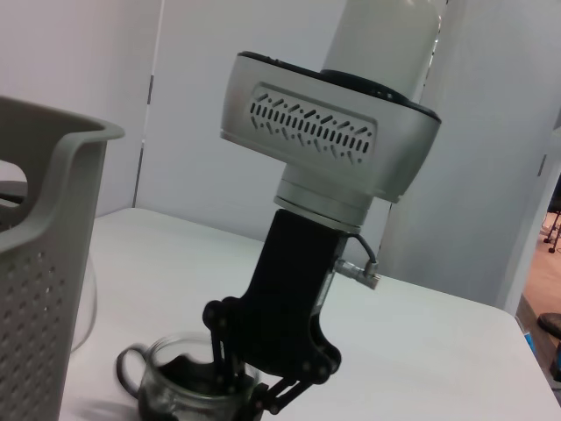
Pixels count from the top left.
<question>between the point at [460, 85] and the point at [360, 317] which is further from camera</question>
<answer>point at [460, 85]</answer>
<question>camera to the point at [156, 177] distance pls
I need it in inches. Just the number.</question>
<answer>33.4</answer>
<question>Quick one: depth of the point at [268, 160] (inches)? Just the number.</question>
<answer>32.2</answer>
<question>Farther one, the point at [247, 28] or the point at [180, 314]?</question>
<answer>point at [247, 28]</answer>
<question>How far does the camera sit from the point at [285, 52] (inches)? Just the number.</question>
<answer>30.9</answer>
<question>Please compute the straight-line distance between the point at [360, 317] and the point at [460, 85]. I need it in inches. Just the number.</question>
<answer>15.6</answer>
